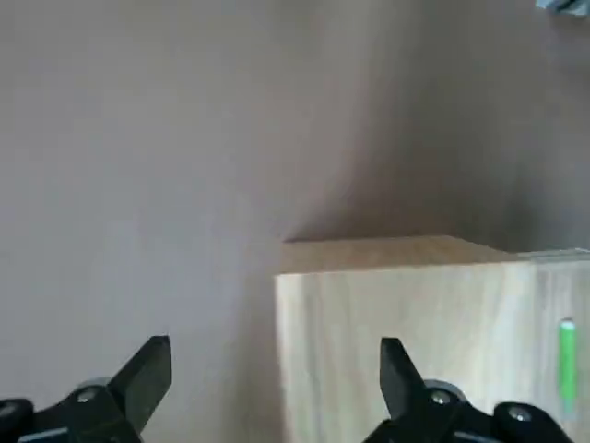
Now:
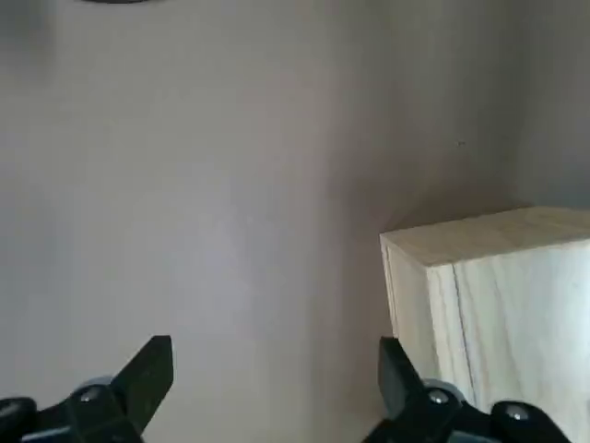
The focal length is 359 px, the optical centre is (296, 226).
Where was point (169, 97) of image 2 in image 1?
[84, 81]
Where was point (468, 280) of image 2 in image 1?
[319, 291]
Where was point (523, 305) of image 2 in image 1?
[373, 322]
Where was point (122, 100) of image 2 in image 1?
[35, 77]
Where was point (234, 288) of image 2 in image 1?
[130, 281]
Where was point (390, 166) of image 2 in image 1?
[298, 177]
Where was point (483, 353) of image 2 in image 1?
[329, 368]
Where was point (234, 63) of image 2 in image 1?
[153, 56]
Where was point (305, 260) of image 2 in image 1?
[204, 261]
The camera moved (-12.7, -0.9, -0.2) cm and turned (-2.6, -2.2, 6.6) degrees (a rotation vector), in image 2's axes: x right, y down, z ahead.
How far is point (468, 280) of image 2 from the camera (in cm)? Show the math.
Same point in image 1: (319, 291)
Lens distortion: small
With the camera's turn undone = (319, 291) rotated by (2.6, 2.2, -6.6) degrees = (339, 271)
Disparity in x = 339 - 468 = -129 px
Pixels from centre = 339 - 296 = 43 px
Depth = (focal length × move right - pixels from centre × move ahead) / disparity = (359 × (-12.7) - 43 × (-0.2)) / (-129) = (-4559.3 - (-8.6)) / (-129) = -4550.7 / (-129) = 35.3 cm
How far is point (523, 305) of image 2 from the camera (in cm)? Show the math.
Same point in image 1: (373, 322)
Lens distortion: small
With the camera's turn undone = (373, 322) rotated by (2.6, 2.2, -6.6) degrees = (396, 295)
Disparity in x = 396 - 523 = -127 px
Pixels from centre = 396 - 296 = 100 px
Depth = (focal length × move right - pixels from centre × move ahead) / disparity = (359 × (-12.7) - 100 × (-0.2)) / (-127) = (-4559.3 - (-20)) / (-127) = -4539.3 / (-127) = 35.7 cm
